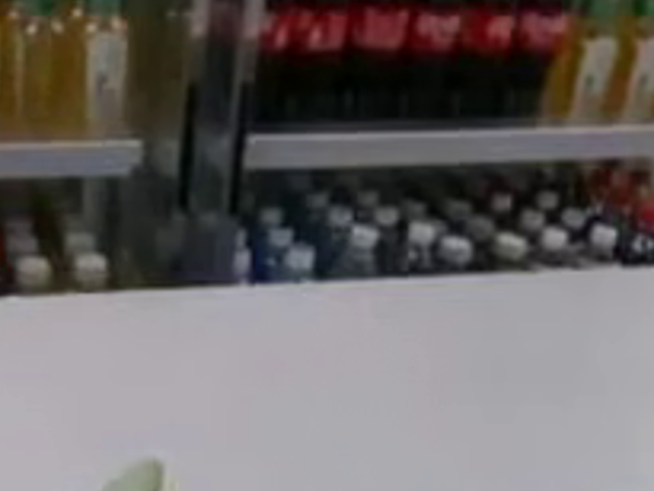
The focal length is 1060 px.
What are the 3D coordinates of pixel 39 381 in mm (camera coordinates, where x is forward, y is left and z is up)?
(531, 148, -70)

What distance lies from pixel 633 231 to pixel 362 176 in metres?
0.356

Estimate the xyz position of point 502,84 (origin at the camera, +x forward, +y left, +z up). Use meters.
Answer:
(1.381, -0.199, 0.192)

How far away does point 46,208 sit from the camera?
4.343 feet

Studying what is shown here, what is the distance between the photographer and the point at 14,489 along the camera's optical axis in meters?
0.446

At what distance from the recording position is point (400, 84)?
131.7 centimetres

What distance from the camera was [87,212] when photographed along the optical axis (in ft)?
4.295

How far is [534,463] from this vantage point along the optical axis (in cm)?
54.6

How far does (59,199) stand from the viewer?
1.326 meters

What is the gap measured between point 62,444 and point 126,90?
0.722 meters

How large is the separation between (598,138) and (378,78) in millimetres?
302

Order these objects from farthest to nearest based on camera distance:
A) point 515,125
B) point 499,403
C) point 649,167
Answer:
1. point 649,167
2. point 515,125
3. point 499,403

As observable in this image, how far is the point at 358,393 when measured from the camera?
0.581 metres

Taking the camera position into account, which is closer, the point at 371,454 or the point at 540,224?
the point at 371,454

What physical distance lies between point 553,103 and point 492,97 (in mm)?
97

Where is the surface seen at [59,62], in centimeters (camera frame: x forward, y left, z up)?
(111.0, 28.5, 19.8)

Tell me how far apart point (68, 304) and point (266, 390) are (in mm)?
137

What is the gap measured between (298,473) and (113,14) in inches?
29.24

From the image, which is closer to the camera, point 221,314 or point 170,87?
point 221,314

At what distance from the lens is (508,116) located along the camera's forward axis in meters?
1.403

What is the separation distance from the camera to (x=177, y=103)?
42.42 inches

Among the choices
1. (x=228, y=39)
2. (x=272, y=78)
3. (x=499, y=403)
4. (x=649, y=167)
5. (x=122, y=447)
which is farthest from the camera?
(x=649, y=167)

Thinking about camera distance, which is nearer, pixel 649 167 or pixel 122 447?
pixel 122 447
